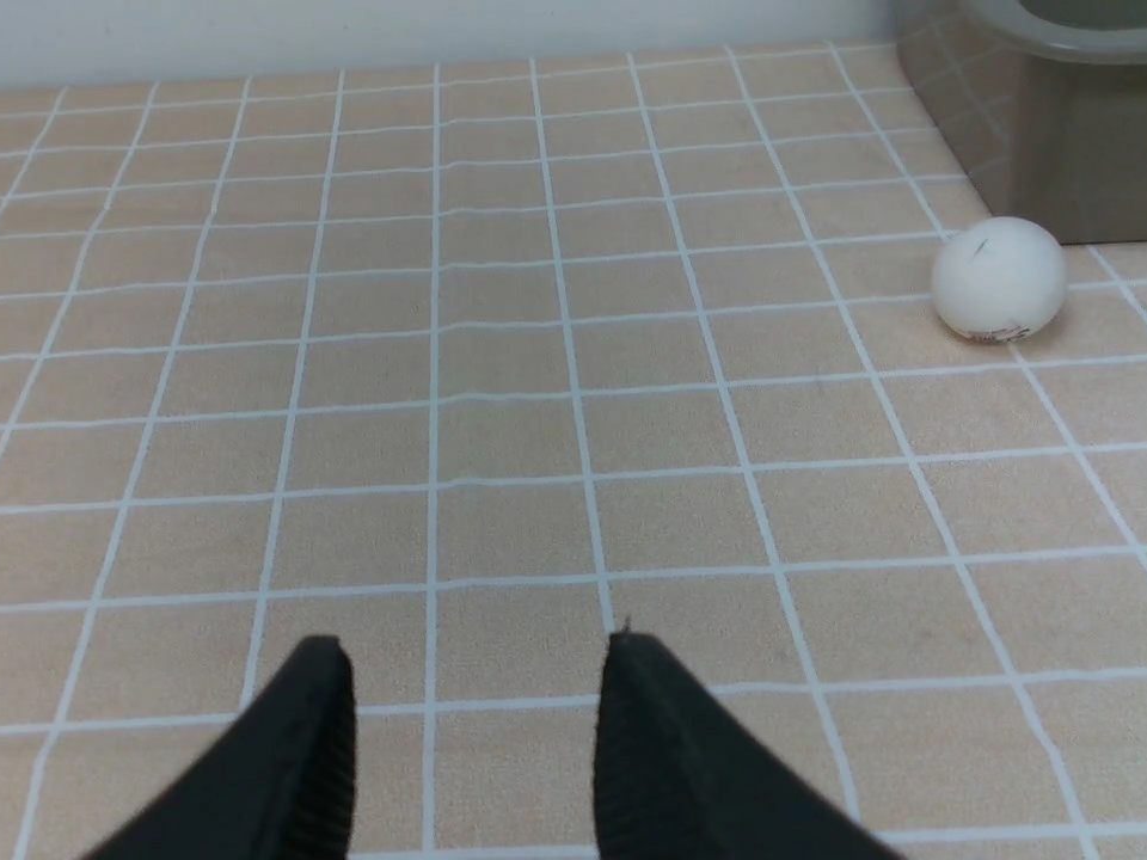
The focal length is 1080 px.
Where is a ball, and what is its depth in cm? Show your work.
Pixel: (1003, 270)
Opposite edges: (1000, 217), (1000, 342)
Apparent size = 342 − 217 = 125 px
Real size ≈ 3.9 cm
Depth = focal length × real size / apparent size = 1080 × 3.9 / 125 = 33.7 cm
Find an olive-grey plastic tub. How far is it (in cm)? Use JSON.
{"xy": [1061, 85], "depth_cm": 33.5}
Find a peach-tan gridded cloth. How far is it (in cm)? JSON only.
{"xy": [498, 308], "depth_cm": 39.0}
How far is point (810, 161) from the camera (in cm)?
44.9
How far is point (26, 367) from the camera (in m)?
0.383
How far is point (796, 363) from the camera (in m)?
0.358
